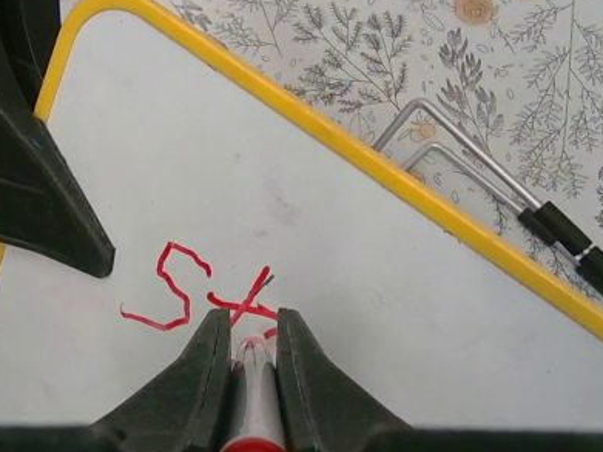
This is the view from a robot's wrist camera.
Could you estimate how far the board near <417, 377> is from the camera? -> The camera is 188 millimetres from the board near <417, 377>.
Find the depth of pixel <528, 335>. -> Its depth is about 173 millimetres.
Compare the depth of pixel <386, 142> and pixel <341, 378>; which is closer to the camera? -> Pixel <341, 378> is closest.
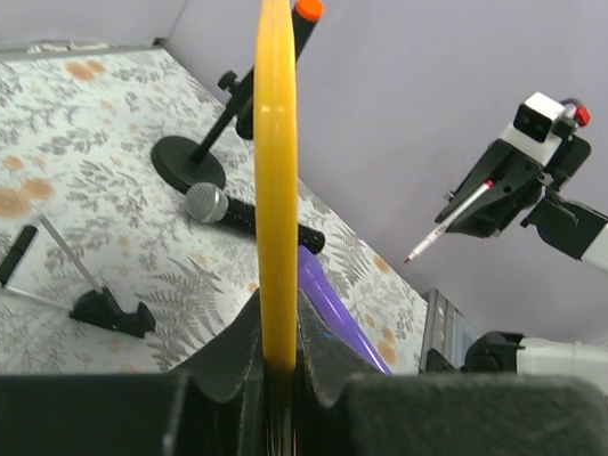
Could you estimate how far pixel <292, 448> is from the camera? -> The camera is 96 millimetres from pixel <292, 448>.
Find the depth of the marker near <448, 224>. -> Its depth is about 486 millimetres.
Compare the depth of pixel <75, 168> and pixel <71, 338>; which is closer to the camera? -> Pixel <71, 338> is closest.
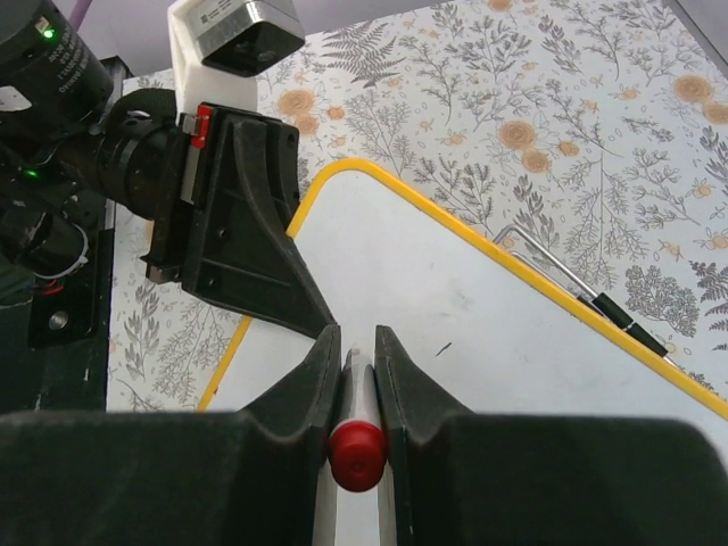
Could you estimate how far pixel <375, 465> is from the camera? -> The camera is 79 millimetres from pixel <375, 465>.
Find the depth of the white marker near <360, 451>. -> Its depth is about 78 millimetres.
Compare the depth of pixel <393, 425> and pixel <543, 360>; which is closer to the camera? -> Pixel <393, 425> is closest.
